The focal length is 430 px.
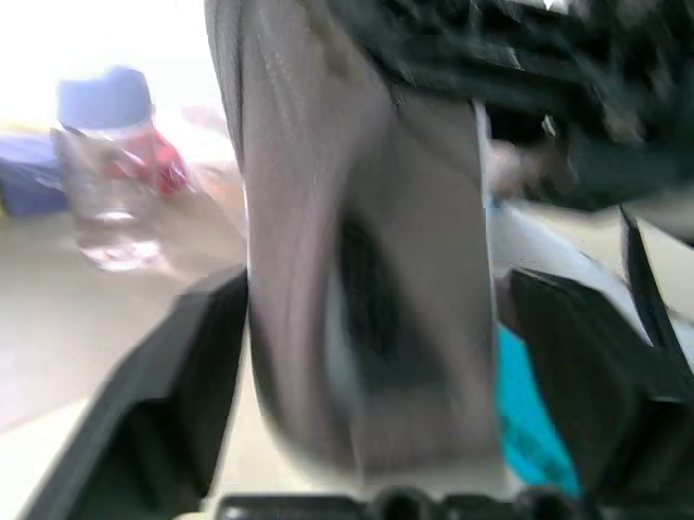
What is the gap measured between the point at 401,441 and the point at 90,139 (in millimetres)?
291

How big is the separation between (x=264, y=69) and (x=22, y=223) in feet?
1.204

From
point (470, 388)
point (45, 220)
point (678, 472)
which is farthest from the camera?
point (45, 220)

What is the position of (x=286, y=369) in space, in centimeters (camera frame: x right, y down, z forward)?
(-1.1, 2.1, 8.1)

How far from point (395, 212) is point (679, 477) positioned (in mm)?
61

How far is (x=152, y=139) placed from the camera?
1.011 feet

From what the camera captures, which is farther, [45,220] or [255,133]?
[45,220]

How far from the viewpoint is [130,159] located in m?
0.294

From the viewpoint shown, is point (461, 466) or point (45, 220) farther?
point (45, 220)

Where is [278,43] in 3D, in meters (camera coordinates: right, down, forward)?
(-0.014, -0.043, 0.085)

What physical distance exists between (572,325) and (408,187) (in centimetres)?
3.9

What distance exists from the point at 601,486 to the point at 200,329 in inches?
2.74

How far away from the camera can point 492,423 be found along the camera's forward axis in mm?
84

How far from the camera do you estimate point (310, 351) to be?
79 mm

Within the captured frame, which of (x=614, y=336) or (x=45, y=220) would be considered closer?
(x=614, y=336)

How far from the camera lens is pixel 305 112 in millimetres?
82

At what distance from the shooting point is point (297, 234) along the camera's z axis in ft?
0.263

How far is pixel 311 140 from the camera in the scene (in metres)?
0.081

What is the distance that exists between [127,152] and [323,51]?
25.5 cm

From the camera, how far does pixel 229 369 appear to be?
0.252 ft

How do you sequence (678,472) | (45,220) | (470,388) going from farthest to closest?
(45,220)
(470,388)
(678,472)

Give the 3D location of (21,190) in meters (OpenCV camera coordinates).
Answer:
(-0.262, -0.056, 0.340)

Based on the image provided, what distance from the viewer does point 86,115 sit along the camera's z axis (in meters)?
0.268
